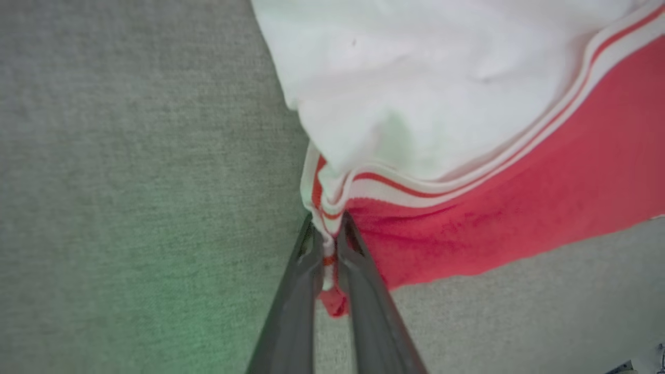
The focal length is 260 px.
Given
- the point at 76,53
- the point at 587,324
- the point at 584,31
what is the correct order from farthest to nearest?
the point at 587,324 > the point at 584,31 > the point at 76,53

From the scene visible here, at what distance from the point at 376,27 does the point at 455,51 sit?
0.092 ft

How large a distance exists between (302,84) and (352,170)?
0.03 meters

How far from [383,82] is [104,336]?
122 millimetres

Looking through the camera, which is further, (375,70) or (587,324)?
(587,324)

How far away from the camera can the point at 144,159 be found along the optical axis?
7.3 cm

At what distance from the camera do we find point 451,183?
90 millimetres

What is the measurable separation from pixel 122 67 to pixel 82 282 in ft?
0.22

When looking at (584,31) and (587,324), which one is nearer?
(584,31)

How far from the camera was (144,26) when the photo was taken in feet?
0.23

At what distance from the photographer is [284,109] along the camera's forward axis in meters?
0.08

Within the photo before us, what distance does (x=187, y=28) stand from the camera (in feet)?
0.23

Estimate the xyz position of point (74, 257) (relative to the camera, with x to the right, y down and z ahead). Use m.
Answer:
(-0.079, 0.024, 0.073)

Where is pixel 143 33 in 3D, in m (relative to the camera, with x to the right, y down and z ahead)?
(-0.054, -0.042, 0.069)

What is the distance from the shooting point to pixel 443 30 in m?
0.08

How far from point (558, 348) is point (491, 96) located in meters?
0.14

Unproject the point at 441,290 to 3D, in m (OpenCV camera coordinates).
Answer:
(0.045, 0.045, 0.103)

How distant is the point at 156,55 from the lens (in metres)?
0.07

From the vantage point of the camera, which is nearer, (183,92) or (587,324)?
(183,92)

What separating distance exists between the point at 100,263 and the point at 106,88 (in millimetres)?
53

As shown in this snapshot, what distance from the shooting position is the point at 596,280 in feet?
0.40

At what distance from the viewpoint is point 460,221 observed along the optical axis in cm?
9.8

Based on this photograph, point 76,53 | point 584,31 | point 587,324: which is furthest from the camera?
point 587,324
